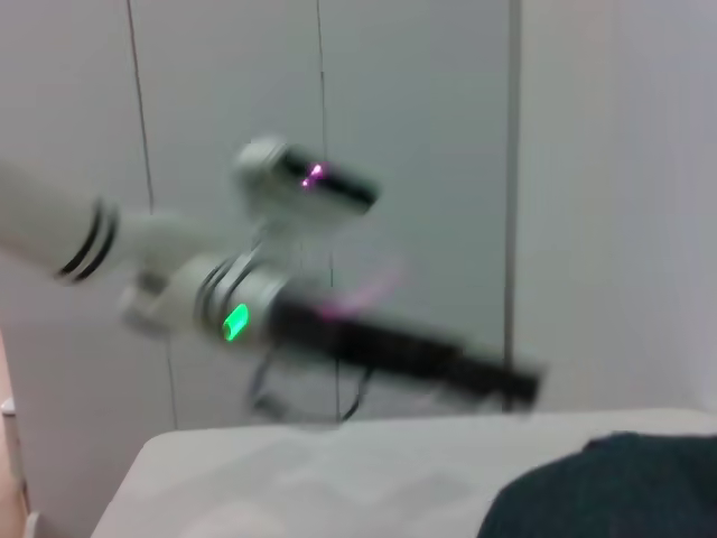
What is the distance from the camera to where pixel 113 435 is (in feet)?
5.311

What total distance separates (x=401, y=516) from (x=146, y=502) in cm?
22.7

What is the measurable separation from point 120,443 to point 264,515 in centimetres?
117.1

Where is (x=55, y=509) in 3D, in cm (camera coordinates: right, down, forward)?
(-77.9, 59.9, 171.8)

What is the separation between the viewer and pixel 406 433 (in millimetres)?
711

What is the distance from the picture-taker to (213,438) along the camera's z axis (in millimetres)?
712

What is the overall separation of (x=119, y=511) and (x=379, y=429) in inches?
10.31

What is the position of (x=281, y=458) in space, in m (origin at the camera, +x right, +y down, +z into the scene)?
(-0.083, 0.184, 0.667)

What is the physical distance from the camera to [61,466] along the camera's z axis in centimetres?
167.6

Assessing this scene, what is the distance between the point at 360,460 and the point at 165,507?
0.599 ft

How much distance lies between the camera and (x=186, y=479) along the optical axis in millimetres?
640

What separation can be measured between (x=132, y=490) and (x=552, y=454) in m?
0.398

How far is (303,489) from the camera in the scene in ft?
2.024

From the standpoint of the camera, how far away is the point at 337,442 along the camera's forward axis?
2.278ft

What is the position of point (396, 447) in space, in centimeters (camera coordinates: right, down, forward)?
(3.0, 17.8, 68.3)

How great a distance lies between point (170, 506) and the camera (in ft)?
1.967

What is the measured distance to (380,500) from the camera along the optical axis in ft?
1.966
